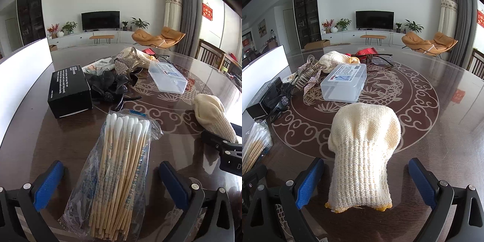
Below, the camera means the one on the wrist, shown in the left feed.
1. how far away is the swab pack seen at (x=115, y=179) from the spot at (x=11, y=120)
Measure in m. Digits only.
0.209
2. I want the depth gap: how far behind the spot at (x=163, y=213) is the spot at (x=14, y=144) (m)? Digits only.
0.031
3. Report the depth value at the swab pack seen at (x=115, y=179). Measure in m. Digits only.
0.083
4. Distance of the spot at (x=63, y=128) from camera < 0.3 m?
Yep
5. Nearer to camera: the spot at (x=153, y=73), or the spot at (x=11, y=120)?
spot at (x=11, y=120)
